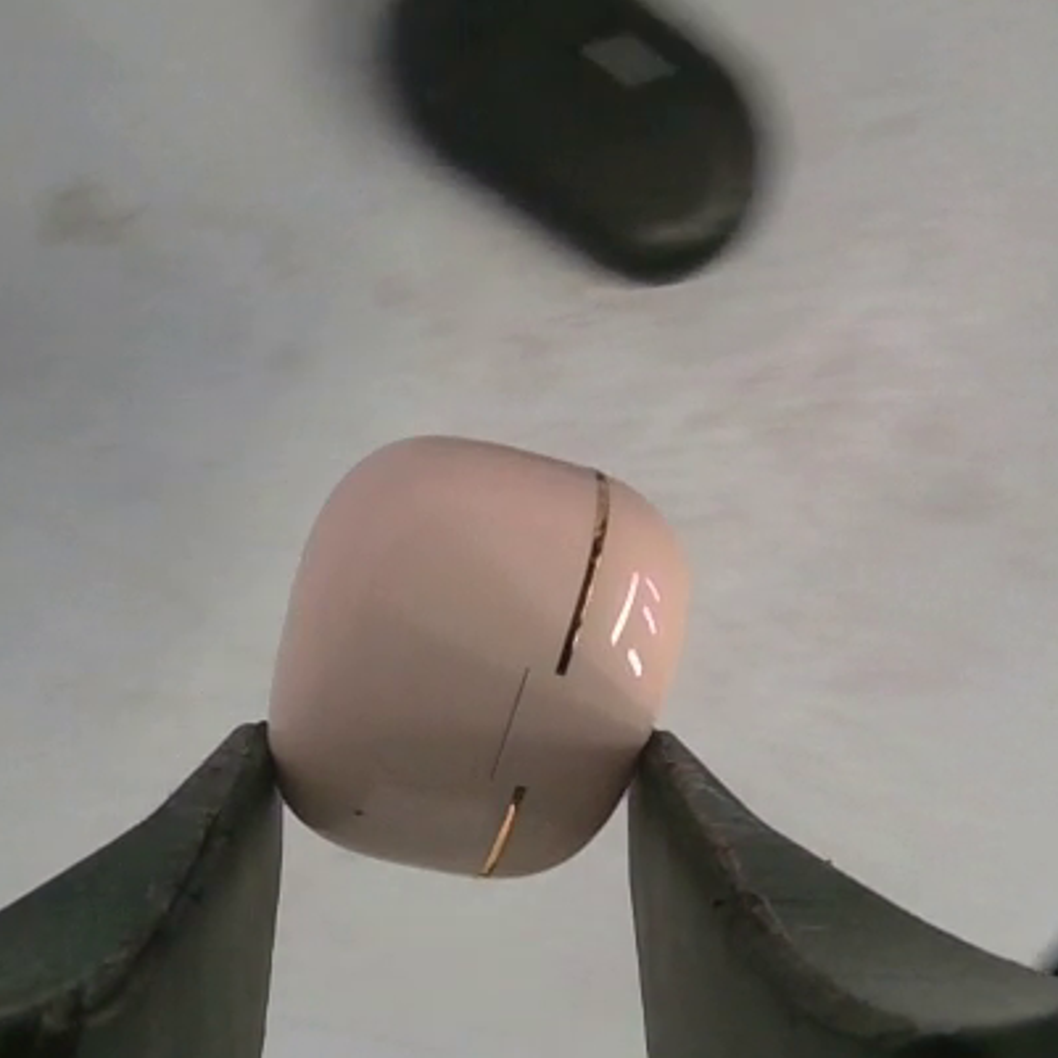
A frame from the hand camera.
required jaw opening for the pale pink case @ 489,589: 4.4 cm
depth of the pale pink case @ 489,589: 12.2 cm
